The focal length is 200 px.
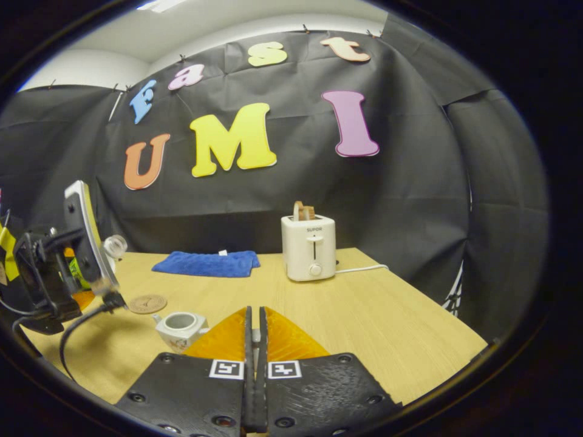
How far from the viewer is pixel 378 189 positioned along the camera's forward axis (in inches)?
24.50

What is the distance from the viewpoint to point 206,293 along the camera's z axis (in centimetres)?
38.8

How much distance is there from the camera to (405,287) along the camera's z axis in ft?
1.152

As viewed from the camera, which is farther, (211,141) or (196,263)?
(211,141)

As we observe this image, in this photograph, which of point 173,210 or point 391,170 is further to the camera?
point 173,210

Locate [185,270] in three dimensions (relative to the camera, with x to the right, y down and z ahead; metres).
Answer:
(-0.322, 0.183, 0.510)

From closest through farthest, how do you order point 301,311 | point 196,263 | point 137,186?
point 301,311, point 196,263, point 137,186

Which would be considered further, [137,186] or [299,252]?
[137,186]

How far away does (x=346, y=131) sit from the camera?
58.6 cm

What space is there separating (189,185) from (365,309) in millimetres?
764

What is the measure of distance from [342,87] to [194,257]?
94.1cm

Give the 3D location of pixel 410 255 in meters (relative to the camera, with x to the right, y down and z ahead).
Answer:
(0.443, 0.146, 0.596)

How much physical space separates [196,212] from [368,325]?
711 mm

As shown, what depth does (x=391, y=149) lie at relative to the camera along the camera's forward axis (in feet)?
1.903

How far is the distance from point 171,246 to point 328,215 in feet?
2.200

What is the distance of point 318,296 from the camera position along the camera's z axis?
0.377m

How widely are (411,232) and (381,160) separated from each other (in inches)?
11.88

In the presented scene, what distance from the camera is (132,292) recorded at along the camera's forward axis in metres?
0.326

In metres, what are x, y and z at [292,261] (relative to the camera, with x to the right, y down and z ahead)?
(0.004, 0.118, 0.460)

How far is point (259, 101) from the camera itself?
0.652 meters

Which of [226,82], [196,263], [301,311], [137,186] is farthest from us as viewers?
[137,186]

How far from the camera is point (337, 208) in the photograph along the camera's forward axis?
0.663 m

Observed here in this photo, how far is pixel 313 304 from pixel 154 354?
0.983ft
